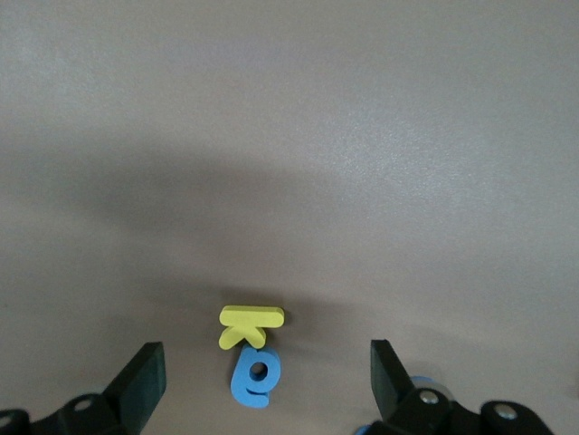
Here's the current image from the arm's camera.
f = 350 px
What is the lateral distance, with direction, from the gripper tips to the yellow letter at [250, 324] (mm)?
left 11 mm
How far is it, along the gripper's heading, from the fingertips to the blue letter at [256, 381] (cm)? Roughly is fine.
2 cm
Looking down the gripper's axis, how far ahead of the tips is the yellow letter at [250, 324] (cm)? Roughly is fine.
2 cm
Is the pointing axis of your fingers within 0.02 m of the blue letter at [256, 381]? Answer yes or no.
no
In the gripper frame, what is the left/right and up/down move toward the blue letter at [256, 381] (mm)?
left 8 mm, down 30 mm
